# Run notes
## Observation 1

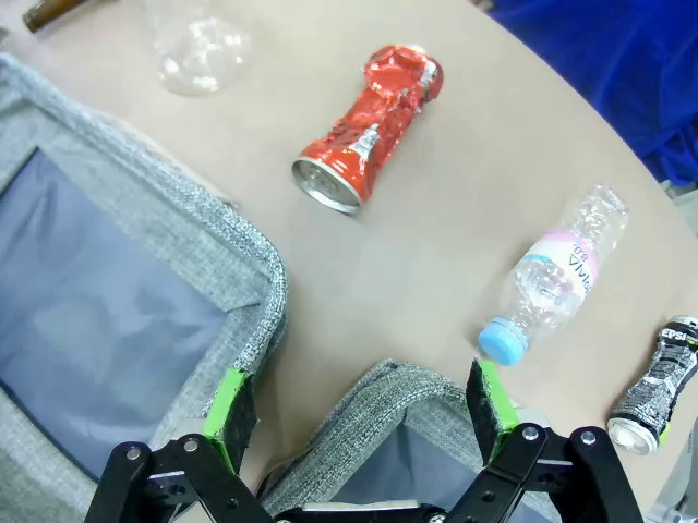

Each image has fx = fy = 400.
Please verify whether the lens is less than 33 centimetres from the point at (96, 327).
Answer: yes
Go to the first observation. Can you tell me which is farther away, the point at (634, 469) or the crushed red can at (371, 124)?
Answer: I think the point at (634, 469).
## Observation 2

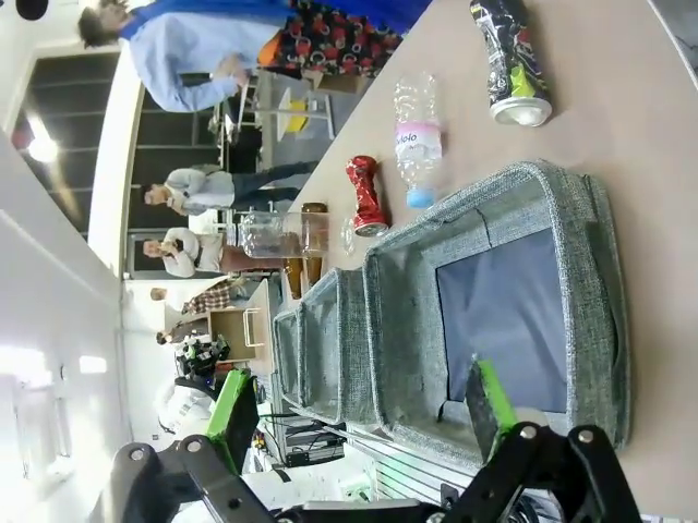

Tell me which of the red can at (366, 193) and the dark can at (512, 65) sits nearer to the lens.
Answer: The dark can, it seems.
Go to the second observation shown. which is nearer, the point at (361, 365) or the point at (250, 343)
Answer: The point at (361, 365) is the nearer one.
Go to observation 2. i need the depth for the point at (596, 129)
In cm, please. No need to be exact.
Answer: It's 26 centimetres away.
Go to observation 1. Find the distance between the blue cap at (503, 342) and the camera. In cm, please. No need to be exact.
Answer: That's 23 centimetres.
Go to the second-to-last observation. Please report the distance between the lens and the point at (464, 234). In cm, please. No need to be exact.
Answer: I'd estimate 28 centimetres.
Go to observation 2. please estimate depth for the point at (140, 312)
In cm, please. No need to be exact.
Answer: Somewhere near 502 centimetres.
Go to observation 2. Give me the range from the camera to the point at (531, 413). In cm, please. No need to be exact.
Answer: Depth: 31 centimetres.
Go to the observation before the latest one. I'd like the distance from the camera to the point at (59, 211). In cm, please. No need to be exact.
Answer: Maybe 24 centimetres.
